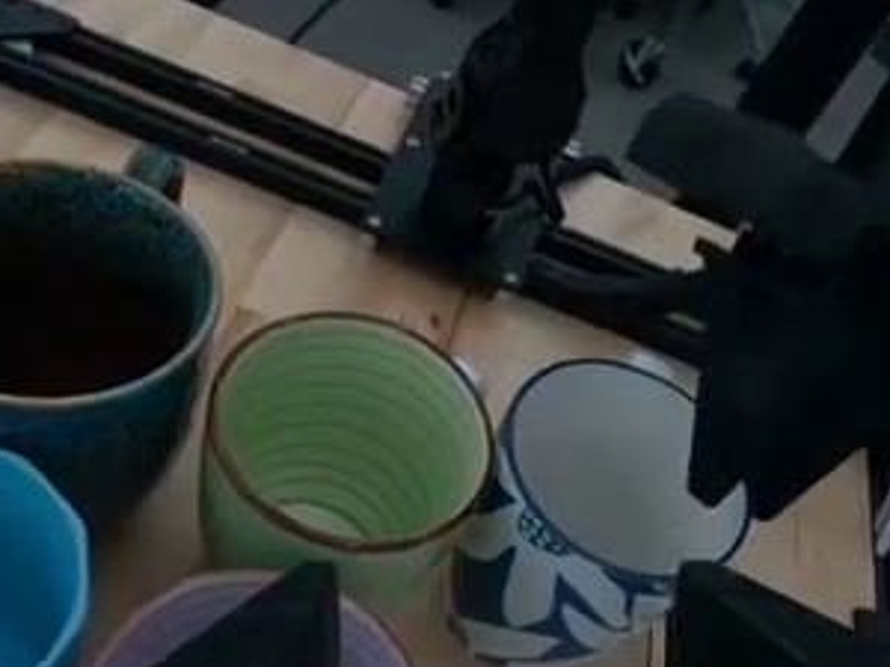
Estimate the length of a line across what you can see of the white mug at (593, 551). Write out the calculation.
True size ≈ 8.4 cm
Endpoints: (511, 405), (639, 632)
Size in pixels = sqrt((639 - 511)^2 + (632 - 405)^2) = 261 px
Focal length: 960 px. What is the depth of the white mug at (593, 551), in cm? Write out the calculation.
Depth = focal length * true size / size in pixels = 960 * 8.4 / 261 = 30.9 cm
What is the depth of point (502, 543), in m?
0.306
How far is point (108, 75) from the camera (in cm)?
73.5
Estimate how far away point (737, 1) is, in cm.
327.1
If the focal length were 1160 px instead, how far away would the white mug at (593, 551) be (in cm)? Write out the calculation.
Depth = focal length * true size / size in pixels = 1160 * 8.4 / 261 = 37.3 cm
